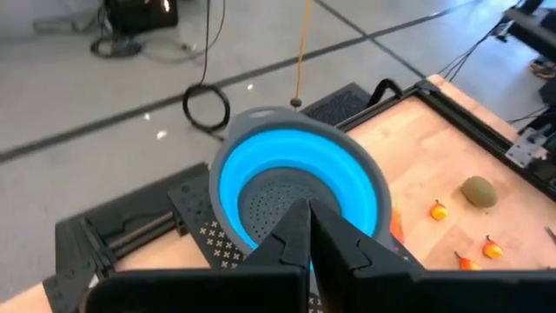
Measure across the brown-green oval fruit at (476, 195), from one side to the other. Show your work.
Actual size ≈ 5.6 cm
Opposite edges: (470, 202), (489, 183)
Size in pixels = √((489 − 470)² + (202 − 183)²) = 27 px
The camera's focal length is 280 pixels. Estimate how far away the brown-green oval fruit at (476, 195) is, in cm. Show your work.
Depth = focal length × actual size ÷ size in pixels = 280 × 5.6 ÷ 27 = 58.1 cm
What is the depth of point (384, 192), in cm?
32.2
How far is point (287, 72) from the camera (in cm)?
222.3
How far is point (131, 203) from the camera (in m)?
0.865
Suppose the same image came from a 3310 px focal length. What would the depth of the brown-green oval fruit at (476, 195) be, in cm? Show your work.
Depth = focal length × actual size ÷ size in pixels = 3310 × 5.6 ÷ 27 = 686.5 cm
